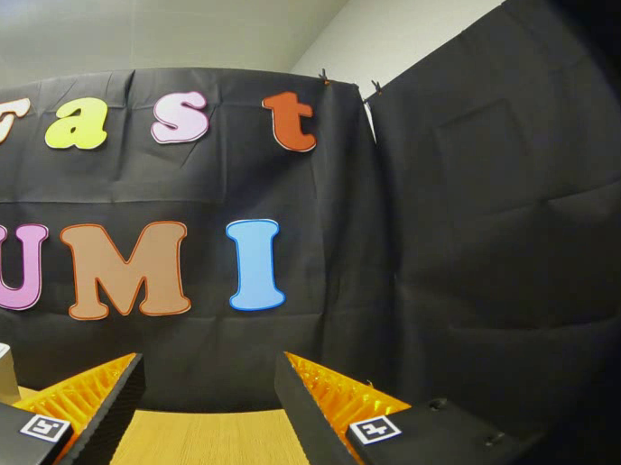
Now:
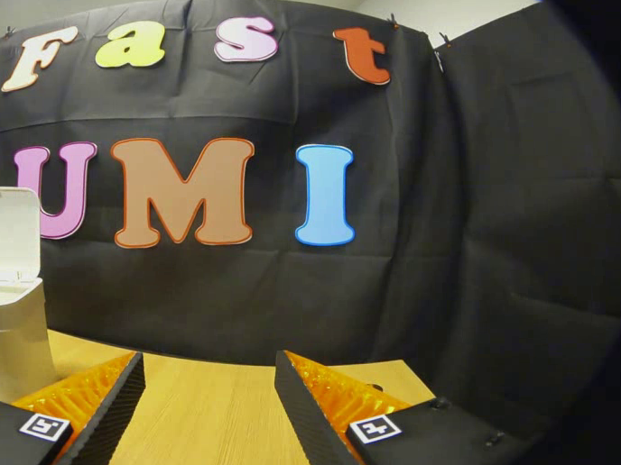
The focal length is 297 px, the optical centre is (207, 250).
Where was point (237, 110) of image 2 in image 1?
[171, 193]
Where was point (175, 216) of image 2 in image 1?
[120, 292]
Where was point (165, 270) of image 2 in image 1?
[116, 340]
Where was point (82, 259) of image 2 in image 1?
[42, 329]
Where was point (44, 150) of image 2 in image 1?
[2, 229]
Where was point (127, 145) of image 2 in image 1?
[74, 231]
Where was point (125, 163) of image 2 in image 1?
[74, 247]
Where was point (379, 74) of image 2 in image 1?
[305, 140]
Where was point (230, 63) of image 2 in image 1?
[165, 145]
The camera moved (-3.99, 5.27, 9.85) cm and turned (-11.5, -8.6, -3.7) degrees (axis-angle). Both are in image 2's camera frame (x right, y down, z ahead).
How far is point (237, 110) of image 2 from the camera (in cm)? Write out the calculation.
Same point in image 1: (171, 193)
Lens distortion: too large to triangulate
Estimated depth ≈ 66.8 cm
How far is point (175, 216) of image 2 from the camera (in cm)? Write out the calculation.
Same point in image 1: (120, 292)
Lens distortion: too large to triangulate
Estimated depth ≈ 70.0 cm
